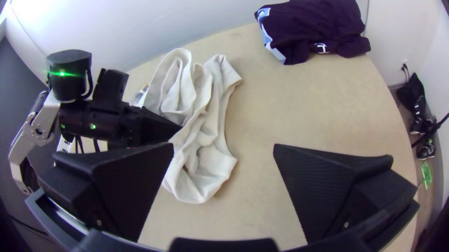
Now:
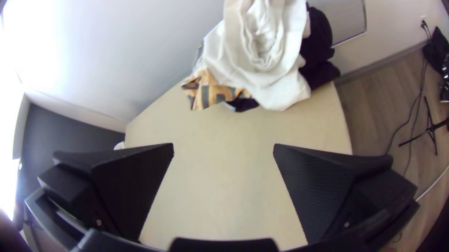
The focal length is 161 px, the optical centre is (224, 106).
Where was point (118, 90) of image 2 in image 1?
[102, 45]
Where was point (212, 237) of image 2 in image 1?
[241, 233]
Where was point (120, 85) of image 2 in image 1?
[109, 39]
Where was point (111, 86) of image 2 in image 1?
[97, 37]
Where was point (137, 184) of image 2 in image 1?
on the gripper
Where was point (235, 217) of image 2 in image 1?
hidden
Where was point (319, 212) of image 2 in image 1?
on the gripper
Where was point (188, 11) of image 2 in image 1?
out of view
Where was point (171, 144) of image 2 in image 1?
on the gripper
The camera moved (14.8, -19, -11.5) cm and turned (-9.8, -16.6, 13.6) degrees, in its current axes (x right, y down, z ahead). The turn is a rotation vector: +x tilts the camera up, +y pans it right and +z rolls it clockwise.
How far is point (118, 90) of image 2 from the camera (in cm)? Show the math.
In image 1: (102, 45)
Lens distortion: too large to triangulate
Depth by eye ~ 83.2 cm
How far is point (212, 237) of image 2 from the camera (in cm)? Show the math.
In image 1: (241, 233)
Lens distortion: too large to triangulate
Depth by eye ~ 30.1 cm
